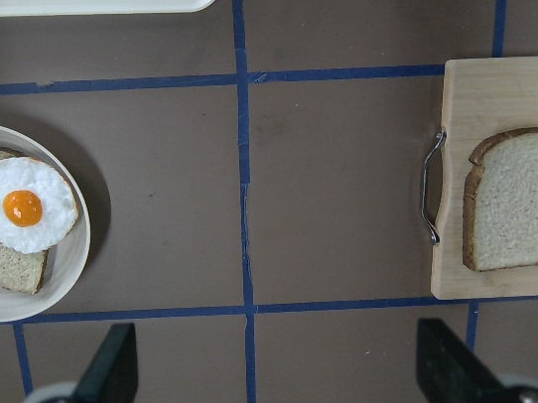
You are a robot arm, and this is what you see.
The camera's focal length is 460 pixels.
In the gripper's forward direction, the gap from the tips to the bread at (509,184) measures 0.27 metres.
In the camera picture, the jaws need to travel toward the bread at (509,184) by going up.
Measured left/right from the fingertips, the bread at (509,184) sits 0.24 metres to the right.
